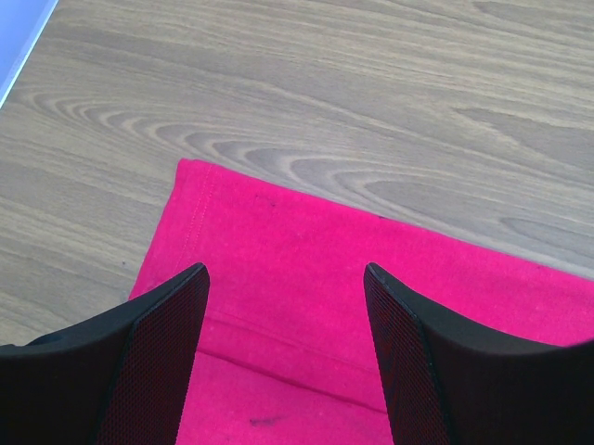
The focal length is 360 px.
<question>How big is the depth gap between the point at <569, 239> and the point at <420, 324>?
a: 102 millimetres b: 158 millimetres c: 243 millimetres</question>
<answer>b: 158 millimetres</answer>
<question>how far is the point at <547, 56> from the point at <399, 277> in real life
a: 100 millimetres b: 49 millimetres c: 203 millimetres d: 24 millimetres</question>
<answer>c: 203 millimetres</answer>
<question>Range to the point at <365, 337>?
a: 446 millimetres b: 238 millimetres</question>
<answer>b: 238 millimetres</answer>
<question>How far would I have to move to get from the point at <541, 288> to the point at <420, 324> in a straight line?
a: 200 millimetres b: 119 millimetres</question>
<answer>a: 200 millimetres</answer>
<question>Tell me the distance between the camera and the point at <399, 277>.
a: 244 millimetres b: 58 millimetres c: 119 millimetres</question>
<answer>a: 244 millimetres</answer>
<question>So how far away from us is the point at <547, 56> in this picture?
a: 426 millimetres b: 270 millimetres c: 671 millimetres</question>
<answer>b: 270 millimetres</answer>
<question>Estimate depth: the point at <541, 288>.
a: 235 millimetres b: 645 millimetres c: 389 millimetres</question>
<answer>a: 235 millimetres</answer>
